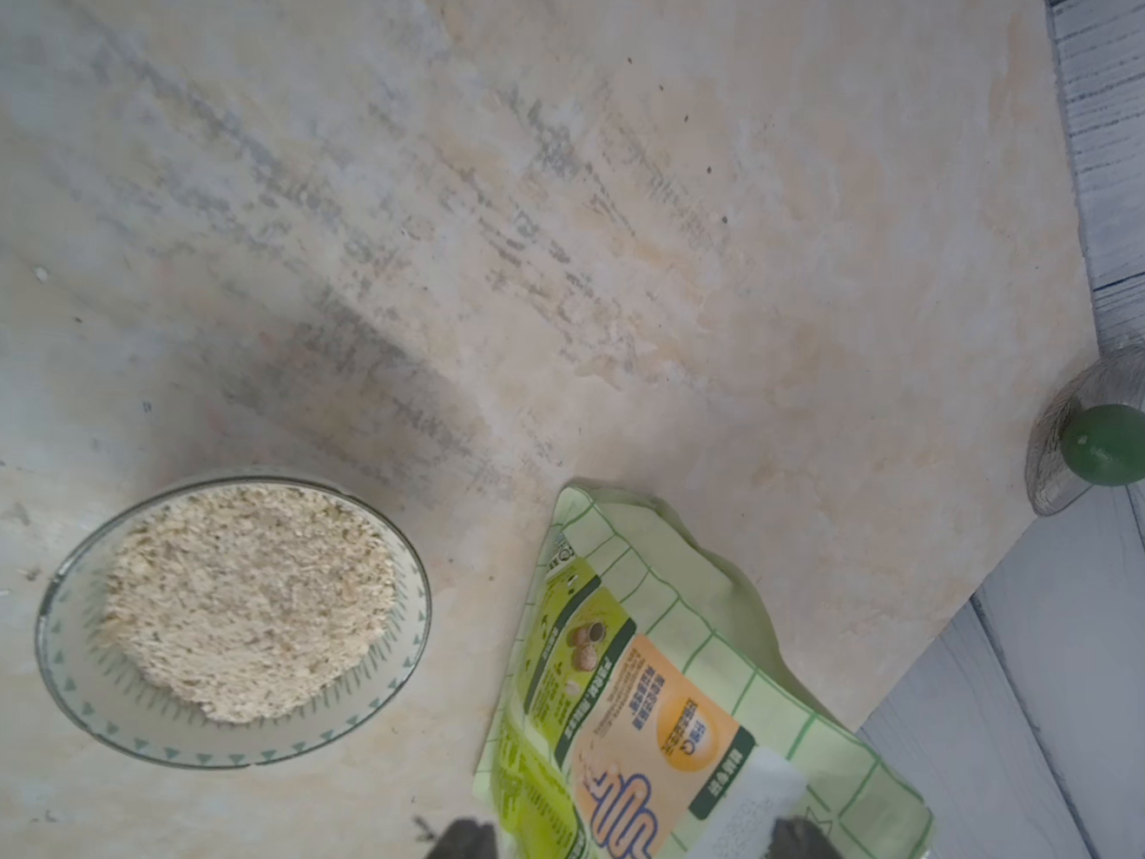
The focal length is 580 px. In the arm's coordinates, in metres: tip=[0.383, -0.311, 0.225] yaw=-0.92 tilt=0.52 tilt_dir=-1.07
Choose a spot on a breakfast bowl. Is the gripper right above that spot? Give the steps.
Breakfast bowl: at (72, 676)
Spot straight below the gripper: (373, 398)
Offset right in the image ≈ -0.112 m
Offset up in the image ≈ -0.048 m
Image right, in the arm's axes = (cos(yaw), sin(yaw)) = (cos(-0.92), sin(-0.92)) = (0.606, -0.796)
Image up, in the arm's axes = (-sin(yaw), cos(yaw)) = (0.796, 0.606)
Move = offset right × image right + offset up × image up = -0.112 × (0.606, -0.796) + (-0.048) × (0.796, 0.606) = (-0.106, 0.060) m
Goal = tip + move = (0.383, -0.311) + (-0.106, 0.060) = (0.277, -0.251) m
Distance to move = √((-0.106)² + 0.060²) = 0.122 m
Lined up (within 0.02 m)? 0.122 ≥ 0.02, so no
